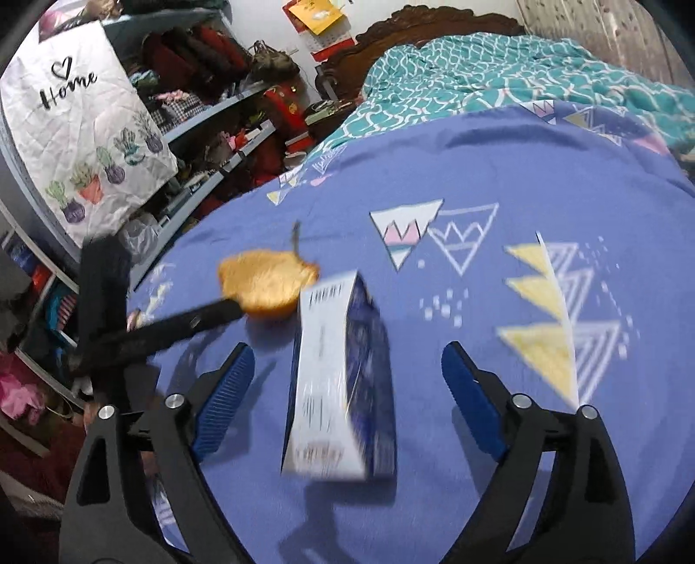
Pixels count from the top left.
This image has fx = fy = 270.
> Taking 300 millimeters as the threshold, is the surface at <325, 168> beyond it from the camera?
Yes.
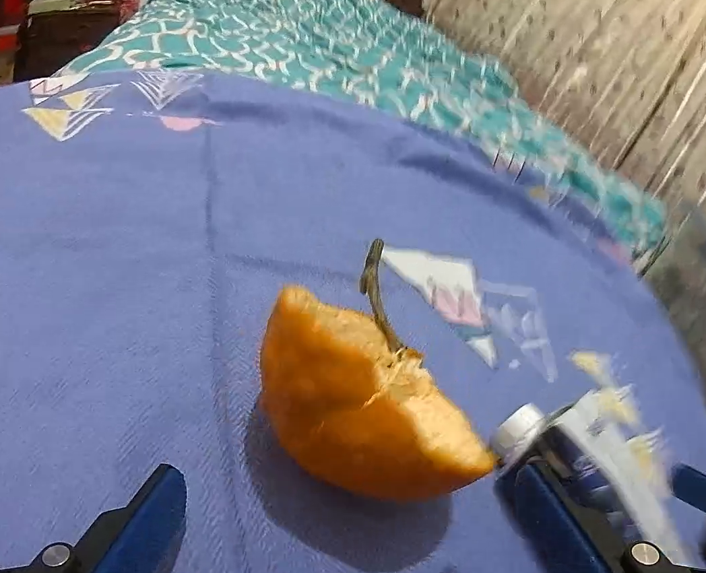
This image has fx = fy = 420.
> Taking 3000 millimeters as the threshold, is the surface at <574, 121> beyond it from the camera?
No.
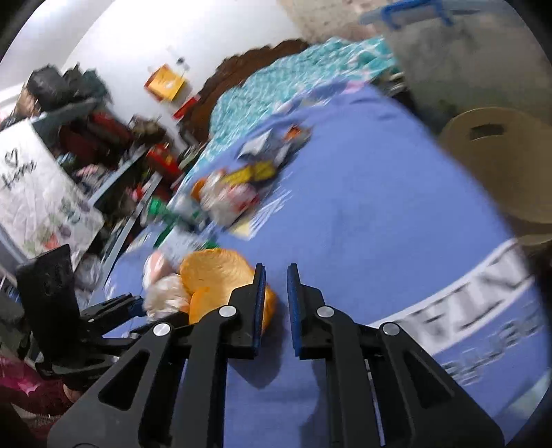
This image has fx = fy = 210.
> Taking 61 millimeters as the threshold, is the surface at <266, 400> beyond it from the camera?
Yes.
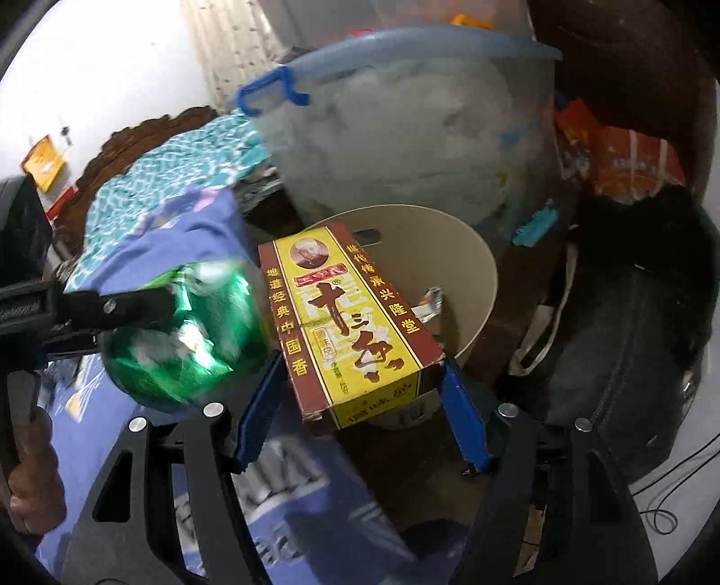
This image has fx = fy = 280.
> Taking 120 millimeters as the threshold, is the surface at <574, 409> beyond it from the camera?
Yes.
